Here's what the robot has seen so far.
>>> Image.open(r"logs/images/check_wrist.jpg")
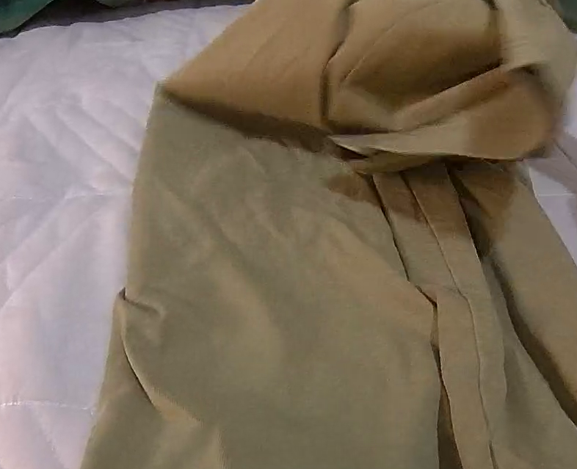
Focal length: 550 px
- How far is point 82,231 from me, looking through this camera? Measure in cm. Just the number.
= 24.2
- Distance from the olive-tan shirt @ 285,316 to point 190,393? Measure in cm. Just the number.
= 4.5
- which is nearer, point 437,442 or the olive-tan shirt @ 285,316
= point 437,442
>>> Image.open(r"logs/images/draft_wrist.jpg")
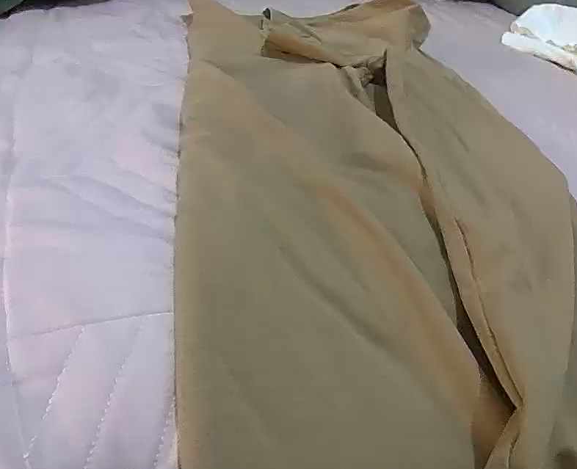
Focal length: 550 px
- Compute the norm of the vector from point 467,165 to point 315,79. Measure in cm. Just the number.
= 14.0
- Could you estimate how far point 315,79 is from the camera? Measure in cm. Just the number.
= 38.6
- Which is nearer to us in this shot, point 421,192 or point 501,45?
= point 421,192
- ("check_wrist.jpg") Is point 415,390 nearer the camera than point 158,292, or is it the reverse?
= point 415,390
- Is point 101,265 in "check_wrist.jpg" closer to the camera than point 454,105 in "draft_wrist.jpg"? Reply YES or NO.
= YES
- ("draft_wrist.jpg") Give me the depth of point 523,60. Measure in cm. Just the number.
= 68.2
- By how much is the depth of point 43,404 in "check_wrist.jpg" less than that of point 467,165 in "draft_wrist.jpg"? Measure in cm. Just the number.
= 13.1
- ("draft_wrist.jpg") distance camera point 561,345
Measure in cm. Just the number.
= 19.1
